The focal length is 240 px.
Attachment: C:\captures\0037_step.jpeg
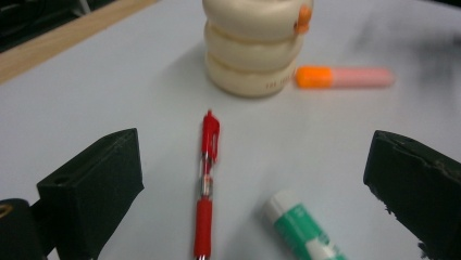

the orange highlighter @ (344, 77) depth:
27.0 cm
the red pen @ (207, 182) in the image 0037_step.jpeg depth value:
18.4 cm
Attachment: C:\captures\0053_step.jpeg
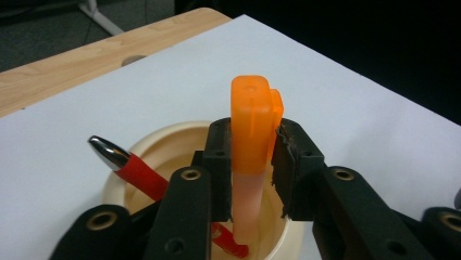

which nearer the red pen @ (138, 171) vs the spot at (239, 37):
the red pen @ (138, 171)
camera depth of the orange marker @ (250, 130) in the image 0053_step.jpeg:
9.0 cm
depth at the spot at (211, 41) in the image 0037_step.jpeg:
22.6 cm
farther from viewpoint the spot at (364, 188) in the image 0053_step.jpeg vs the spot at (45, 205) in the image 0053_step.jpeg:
the spot at (45, 205) in the image 0053_step.jpeg
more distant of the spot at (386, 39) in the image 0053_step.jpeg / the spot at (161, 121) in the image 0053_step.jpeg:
the spot at (386, 39) in the image 0053_step.jpeg
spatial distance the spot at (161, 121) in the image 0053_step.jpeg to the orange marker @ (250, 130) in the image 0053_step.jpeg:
19.1 cm
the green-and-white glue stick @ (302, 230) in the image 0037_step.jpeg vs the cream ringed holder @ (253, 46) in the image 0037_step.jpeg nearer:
the green-and-white glue stick
